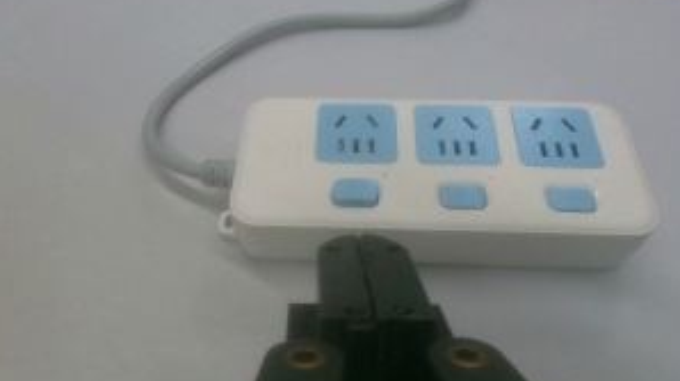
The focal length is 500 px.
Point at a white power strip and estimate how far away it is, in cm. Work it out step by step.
Pixel: (498, 181)
Edge pixels: (236, 179), (647, 186)
Size in the image = √((647 − 236)² + (186 − 179)²) = 411 px
Physical size ≈ 16.3 cm
Distance = focal length × physical size / size in the image = 500 × 16.3 / 411 = 19.8 cm
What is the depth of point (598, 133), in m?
0.209
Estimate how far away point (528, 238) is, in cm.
19.0
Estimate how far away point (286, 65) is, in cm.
28.2
